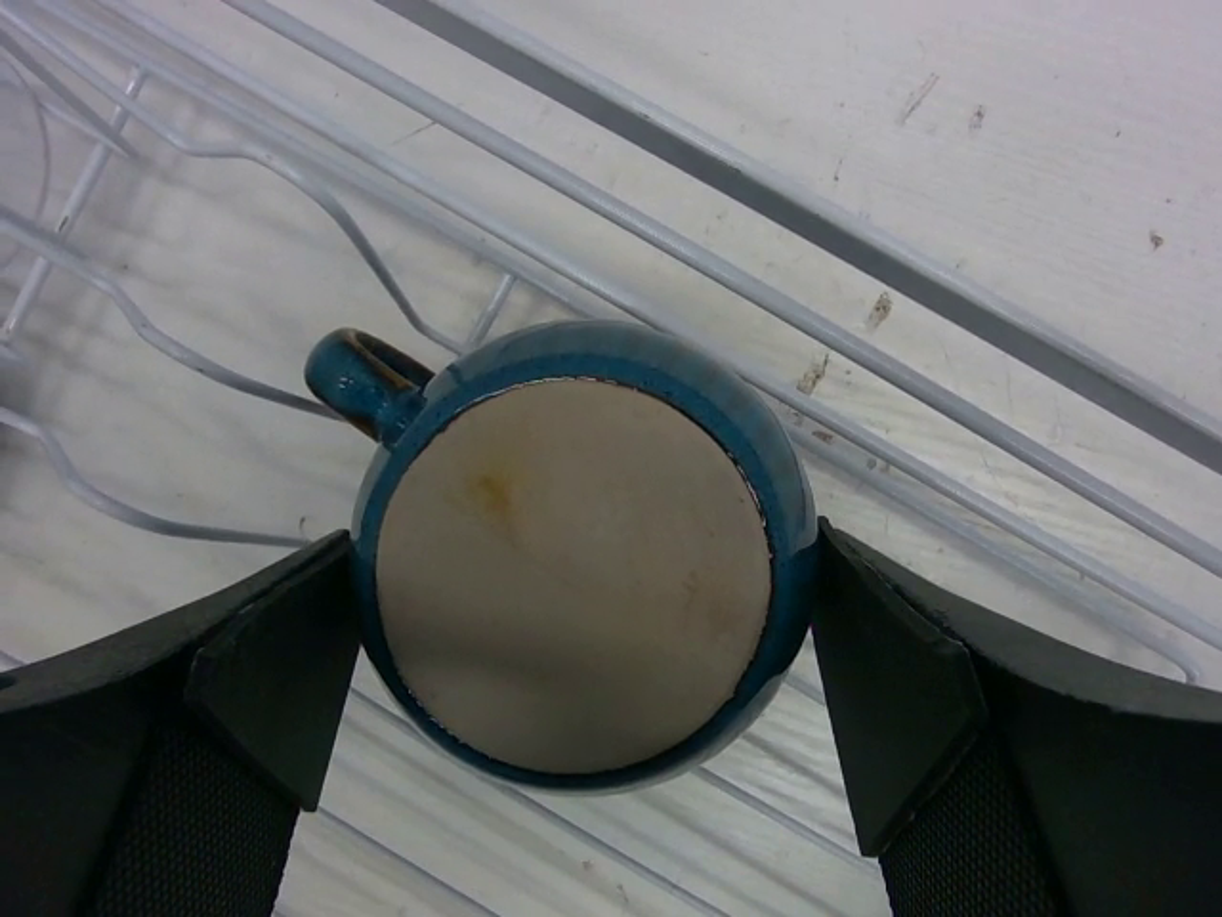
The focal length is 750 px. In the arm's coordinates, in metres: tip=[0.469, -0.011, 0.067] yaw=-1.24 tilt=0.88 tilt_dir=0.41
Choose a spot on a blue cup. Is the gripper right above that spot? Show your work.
Blue cup: pixel (583, 524)
Where the gripper would land: (581, 587)
Gap right in the image ≈ 0.004 m
Gap up in the image ≈ 0.014 m
Image right, in the arm's axes = (cos(yaw), sin(yaw)) = (cos(-1.24), sin(-1.24)) = (0.325, -0.946)
Image up, in the arm's axes = (-sin(yaw), cos(yaw)) = (0.946, 0.325)
Move = gap right × image right + gap up × image up = 0.004 × (0.325, -0.946) + 0.014 × (0.946, 0.325) = (0.015, 0.001) m
New position = tip + move = (0.469, -0.011) + (0.015, 0.001) = (0.484, -0.010) m
Distance to move = √(0.015² + 0.001²) = 0.015 m
Lined up (within 0.02 m)? 0.015 < 0.02, so yes
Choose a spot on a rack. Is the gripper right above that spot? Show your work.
Rack: pixel (298, 144)
Where the gripper would land: (581, 587)
Gap right in the image ≈ -0.087 m
Gap up in the image ≈ 0.116 m
Image right, in the arm's axes = (cos(yaw), sin(yaw)) = (cos(-1.24), sin(-1.24)) = (0.325, -0.946)
Image up, in the arm's axes = (-sin(yaw), cos(yaw)) = (0.946, 0.325)
Move = gap right × image right + gap up × image up = -0.087 × (0.325, -0.946) + 0.116 × (0.946, 0.325) = (0.081, 0.120) m
New position = tip + move = (0.469, -0.011) + (0.081, 0.120) = (0.550, 0.109) m
Distance to move = √(0.081² + 0.120²) = 0.145 m
Lined up (within 0.02 m)? 0.145 ≥ 0.02, so no
